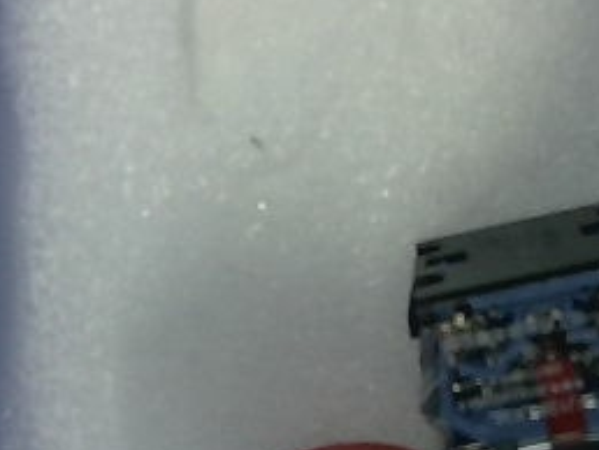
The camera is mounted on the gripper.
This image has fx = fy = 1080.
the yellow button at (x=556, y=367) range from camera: 15.1 cm.
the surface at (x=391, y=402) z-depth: 19.6 cm.
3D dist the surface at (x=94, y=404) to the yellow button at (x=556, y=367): 8.9 cm.
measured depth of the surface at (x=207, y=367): 19.7 cm.
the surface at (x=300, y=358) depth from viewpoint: 19.5 cm.
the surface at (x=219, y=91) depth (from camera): 18.6 cm.
